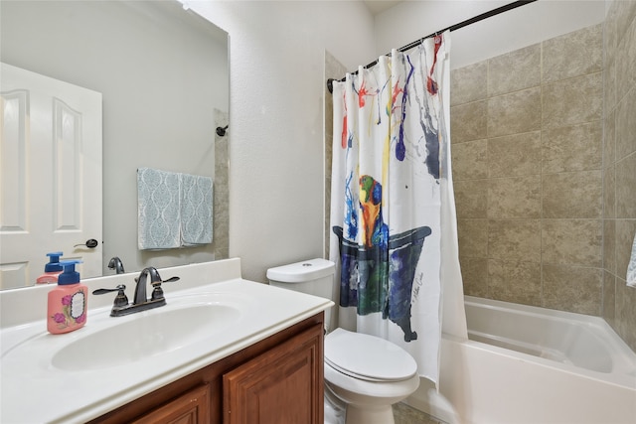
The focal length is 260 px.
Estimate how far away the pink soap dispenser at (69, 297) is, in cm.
62.7
